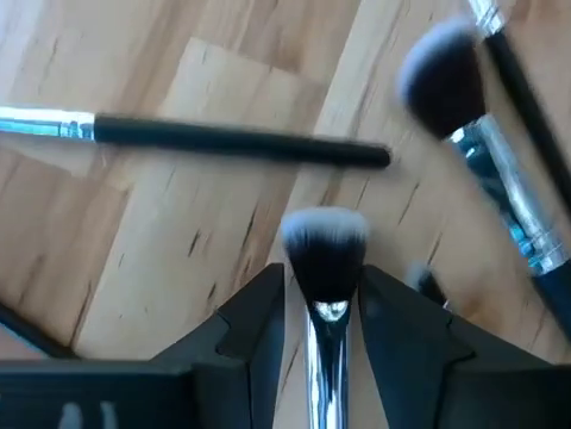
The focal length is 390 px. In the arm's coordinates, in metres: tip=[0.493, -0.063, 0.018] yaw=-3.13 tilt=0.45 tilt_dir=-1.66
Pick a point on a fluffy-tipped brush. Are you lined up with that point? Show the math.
Fluffy-tipped brush: pixel (325, 257)
Going straight down, the gripper lands at: (328, 286)
Offset right in the image: about -0.003 m
Offset up in the image: about 0.008 m
Image right, in the arm's axes = (cos(yaw), sin(yaw)) = (cos(-3.13), sin(-3.13)) = (-1.000, -0.012)
Image up, in the arm's axes = (-sin(yaw), cos(yaw)) = (0.012, -1.000)
Move = offset right * image right + offset up * image up = -0.003 * (-1.000, -0.012) + 0.008 * (0.012, -1.000) = (0.003, -0.008) m
Goal = tip + move = (0.493, -0.063) + (0.003, -0.008) = (0.496, -0.071) m
Distance to move = sqrt(0.003^2 + (-0.008)^2) = 0.009 m
Lined up (within 0.02 m)? 0.009 < 0.02, so yes
